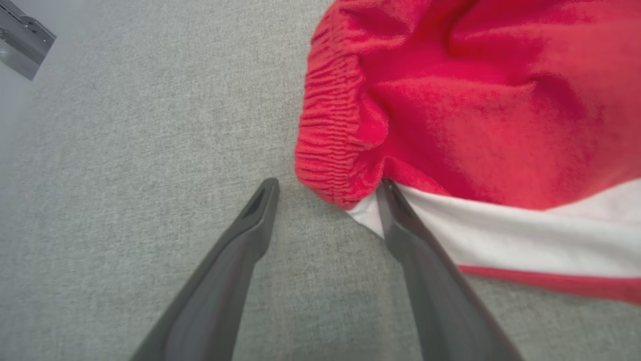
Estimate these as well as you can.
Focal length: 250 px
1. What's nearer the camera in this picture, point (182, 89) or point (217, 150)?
Point (217, 150)
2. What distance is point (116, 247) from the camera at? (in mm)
Roughly 110 mm
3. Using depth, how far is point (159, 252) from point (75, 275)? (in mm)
Roughly 45 mm
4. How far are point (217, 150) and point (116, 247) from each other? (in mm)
Roughly 65 mm
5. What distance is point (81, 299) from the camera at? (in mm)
Roughly 103 mm
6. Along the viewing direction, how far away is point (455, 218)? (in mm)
Roughly 95 mm
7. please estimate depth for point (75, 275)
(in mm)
Roughly 108 mm
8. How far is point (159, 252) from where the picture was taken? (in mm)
Roughly 106 mm
